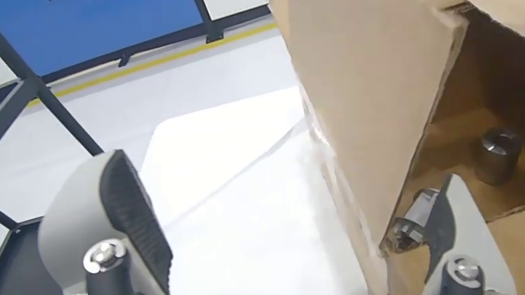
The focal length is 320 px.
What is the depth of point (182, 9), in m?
2.184
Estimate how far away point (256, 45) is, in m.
2.087
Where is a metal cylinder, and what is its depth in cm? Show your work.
Pixel: (499, 157)
Edges: (487, 184), (505, 128)
Span in the image = √((505 - 487)² + (184 - 128)²) = 59 px
Actual span ≈ 6.3 cm
Distance from the camera = focal length × actual span / span in the image = 320 × 6.3 / 59 = 34.2 cm
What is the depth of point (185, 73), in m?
2.067
